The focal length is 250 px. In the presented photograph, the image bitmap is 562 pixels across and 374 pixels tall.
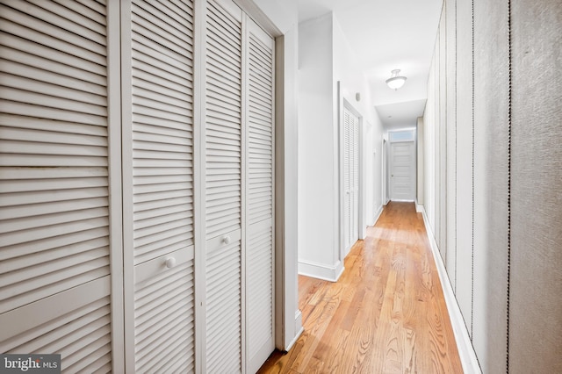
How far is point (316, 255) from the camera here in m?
2.79

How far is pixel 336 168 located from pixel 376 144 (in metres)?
3.86

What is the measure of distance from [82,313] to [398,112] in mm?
6909

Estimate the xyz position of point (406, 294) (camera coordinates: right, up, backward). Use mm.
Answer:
(1194, -1027, -2398)

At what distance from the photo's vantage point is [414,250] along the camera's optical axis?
11.9 ft

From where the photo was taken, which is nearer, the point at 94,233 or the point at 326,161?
the point at 94,233

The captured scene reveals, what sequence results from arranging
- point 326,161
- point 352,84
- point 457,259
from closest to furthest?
point 457,259 < point 326,161 < point 352,84

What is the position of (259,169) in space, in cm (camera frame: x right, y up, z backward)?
(-12, 10, -142)

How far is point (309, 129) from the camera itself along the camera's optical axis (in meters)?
2.77

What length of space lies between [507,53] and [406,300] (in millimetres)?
2074

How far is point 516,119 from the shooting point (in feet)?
2.80

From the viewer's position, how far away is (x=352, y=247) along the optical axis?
378 cm

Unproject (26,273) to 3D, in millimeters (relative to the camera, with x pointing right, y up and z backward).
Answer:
(-572, -195, -565)

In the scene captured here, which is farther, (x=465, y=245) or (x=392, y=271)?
(x=392, y=271)

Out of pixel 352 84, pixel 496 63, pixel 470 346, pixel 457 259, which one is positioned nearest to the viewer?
pixel 496 63

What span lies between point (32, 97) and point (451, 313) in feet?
8.53

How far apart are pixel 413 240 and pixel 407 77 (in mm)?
2930

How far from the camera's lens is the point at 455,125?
75.6 inches

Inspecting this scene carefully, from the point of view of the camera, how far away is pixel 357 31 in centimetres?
296

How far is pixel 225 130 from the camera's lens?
116 centimetres

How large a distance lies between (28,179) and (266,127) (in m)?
1.07

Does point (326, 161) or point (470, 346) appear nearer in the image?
point (470, 346)

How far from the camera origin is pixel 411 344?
5.61ft
